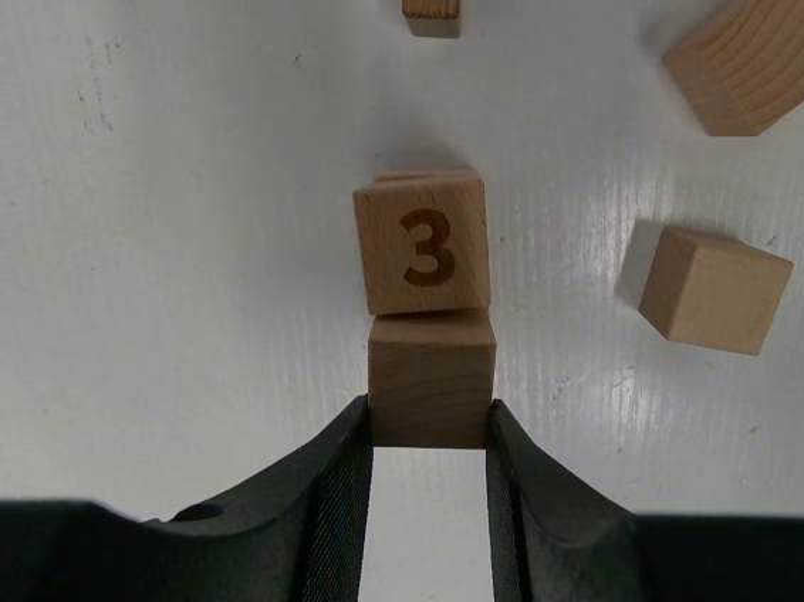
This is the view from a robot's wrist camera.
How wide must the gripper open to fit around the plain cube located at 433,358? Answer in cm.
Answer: 3.0 cm
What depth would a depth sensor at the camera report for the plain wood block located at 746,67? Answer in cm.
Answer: 14.1 cm
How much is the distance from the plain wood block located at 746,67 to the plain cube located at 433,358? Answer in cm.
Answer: 11.0 cm
